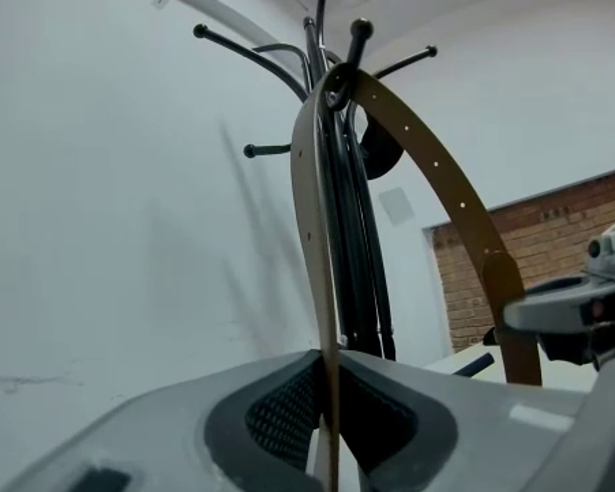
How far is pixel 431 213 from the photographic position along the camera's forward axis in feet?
3.625

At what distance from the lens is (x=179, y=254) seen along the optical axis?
34.1 cm

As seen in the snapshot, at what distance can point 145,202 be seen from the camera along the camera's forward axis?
0.313 meters

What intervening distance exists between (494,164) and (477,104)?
1.489 feet

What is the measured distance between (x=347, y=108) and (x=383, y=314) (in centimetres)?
26.3

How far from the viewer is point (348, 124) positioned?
0.244 m

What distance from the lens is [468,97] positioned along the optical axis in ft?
3.162

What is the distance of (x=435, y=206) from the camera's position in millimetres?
1092

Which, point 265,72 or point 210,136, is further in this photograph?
point 265,72

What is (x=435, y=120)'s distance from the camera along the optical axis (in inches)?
43.81

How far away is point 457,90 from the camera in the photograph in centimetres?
101.1

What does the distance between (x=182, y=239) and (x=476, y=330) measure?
1.490 meters

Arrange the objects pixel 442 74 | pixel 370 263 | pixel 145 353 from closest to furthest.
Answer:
pixel 370 263, pixel 145 353, pixel 442 74

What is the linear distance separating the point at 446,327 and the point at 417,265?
451 mm

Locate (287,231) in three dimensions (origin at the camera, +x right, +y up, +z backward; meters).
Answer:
(-0.055, 0.040, -0.550)

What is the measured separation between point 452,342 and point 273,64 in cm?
153.4

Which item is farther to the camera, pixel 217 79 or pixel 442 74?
pixel 442 74

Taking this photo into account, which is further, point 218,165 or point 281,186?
point 281,186

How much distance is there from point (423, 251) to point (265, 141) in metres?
1.028

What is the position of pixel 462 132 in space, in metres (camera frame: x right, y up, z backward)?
(0.958, 0.726, -0.997)

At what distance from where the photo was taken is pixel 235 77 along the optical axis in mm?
535

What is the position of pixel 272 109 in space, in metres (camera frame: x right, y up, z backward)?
(-0.126, 0.463, -0.630)

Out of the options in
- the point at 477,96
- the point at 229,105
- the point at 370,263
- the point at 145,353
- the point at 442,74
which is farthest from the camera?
the point at 442,74
